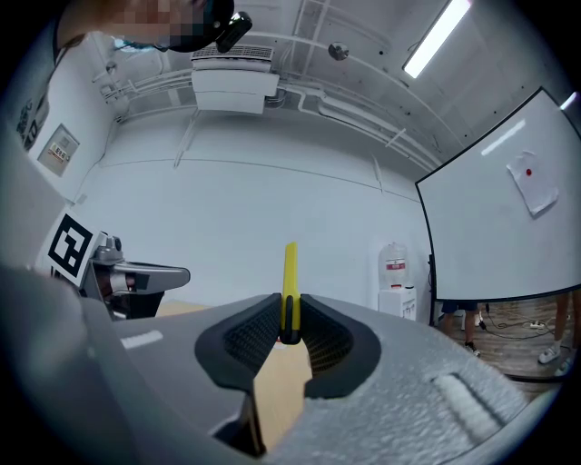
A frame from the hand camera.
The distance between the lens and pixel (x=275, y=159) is 1366 mm.
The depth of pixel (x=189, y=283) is 904 mm.
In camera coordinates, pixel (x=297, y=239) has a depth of 1191 mm.
